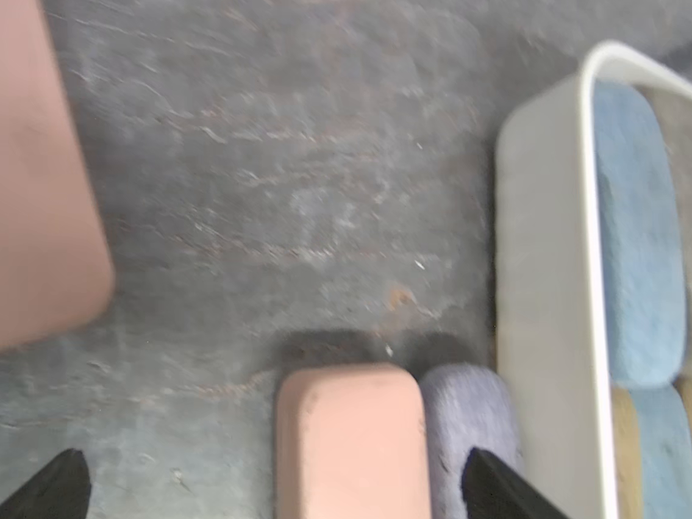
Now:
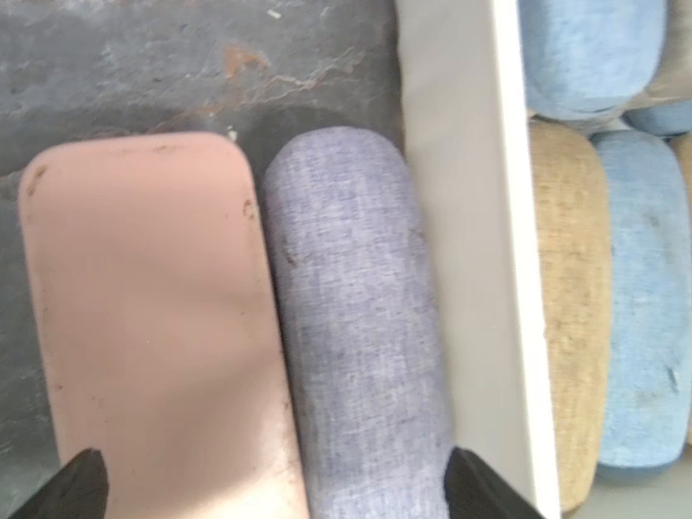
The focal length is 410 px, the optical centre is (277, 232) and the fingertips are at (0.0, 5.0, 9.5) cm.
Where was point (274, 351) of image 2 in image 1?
out of view
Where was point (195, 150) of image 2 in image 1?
[395, 384]
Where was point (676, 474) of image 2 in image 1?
out of view
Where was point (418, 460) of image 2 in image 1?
out of view
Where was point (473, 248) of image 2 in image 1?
[566, 479]
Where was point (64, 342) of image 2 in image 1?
out of view
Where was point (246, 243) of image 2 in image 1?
[419, 452]
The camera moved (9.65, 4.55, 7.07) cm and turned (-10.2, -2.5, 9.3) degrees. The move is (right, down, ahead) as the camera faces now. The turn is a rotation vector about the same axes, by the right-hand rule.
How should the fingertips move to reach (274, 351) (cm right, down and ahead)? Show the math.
Match in image 1: out of view, so can't triangulate
Depth ≈ 13.4 cm
Right of the camera ≈ -0.1 cm
Down from the camera ≈ 3.7 cm
From the fingertips = (right, down, depth) - fingertips = (-0.1, 3.7, 13.4) - (0.0, 5.0, 9.5) = (-0.1, -1.3, 3.9) cm
Would the fingertips close on that exact spot? no
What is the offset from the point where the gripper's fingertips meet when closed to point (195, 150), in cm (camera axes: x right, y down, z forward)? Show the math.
Match in image 1: (395, 384)
Lens distortion: small
With the camera's turn undone = (395, 384) rotated by (10.2, 2.5, -9.3) degrees = (426, 286)
Shift in x = 426 - 195 = 231 px
Pixels from centre = 426 - 277 = 149 px
Depth = (focal length × move right - pixels from centre × move ahead) / shift = (410 × 9.65 - 149 × 7.07) / 231 = (3956.5 - 1053.43) / 231 = 2903.07 / 231 = 12.6 cm
Right of the camera ≈ -2.5 cm
Down from the camera ≈ -2.3 cm
From the fingertips = (right, down, depth) - fingertips = (-2.5, -2.3, 12.6) - (0.0, 5.0, 9.5) = (-2.5, -7.3, 3.1) cm
Would the fingertips close on that exact spot? no
